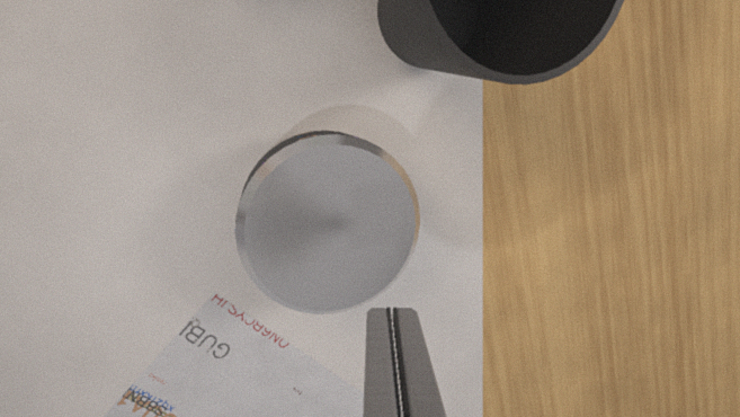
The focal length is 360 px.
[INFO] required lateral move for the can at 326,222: left
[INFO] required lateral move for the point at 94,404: left
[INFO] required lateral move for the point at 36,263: left
